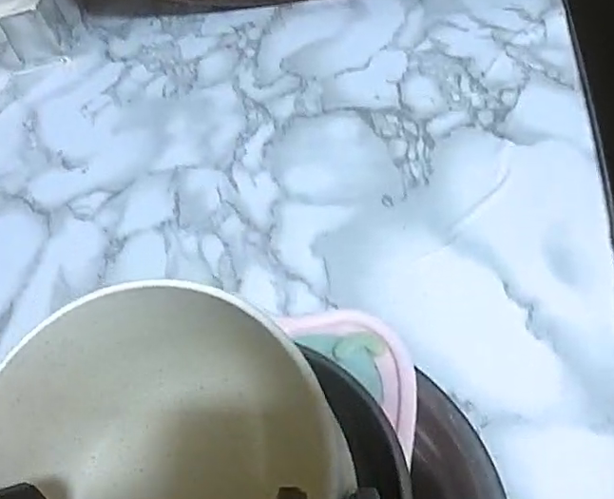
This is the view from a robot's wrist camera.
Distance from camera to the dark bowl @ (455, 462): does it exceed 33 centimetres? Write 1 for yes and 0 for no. 0
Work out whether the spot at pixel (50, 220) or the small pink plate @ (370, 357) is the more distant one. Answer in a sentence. Between the spot at pixel (50, 220) and the small pink plate @ (370, 357), the greater distance from the camera belongs to the spot at pixel (50, 220).
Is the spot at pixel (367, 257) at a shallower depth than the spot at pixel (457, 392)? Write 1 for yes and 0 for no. 0
